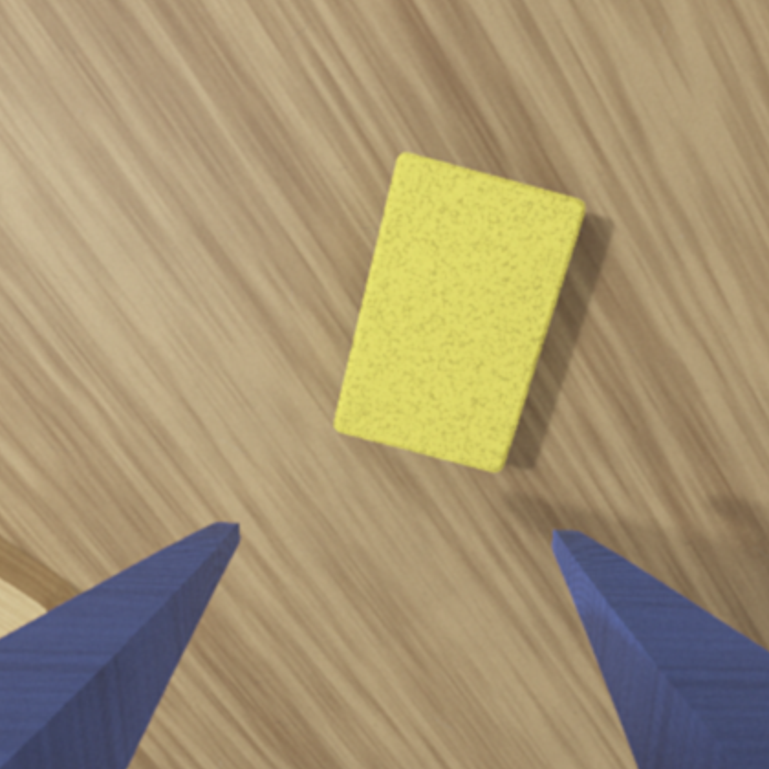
In which lateral direction, left or right, does the sponge at pixel column 454, row 312 sit relative to the gripper?
[a] left
[b] right
b
In which lateral direction, left or right, does the spot at column 187, row 237 sit relative to the gripper?
[a] left
[b] right
a
In which lateral direction, left or right, does the spot at column 566, row 462 sit relative to the gripper?
[a] right
[b] left
a
Distance from the end of the fingers to the spot at column 405, row 359, please.
[a] 0.045 metres
[b] 0.091 metres
[c] 0.182 metres
[d] 0.023 metres
b
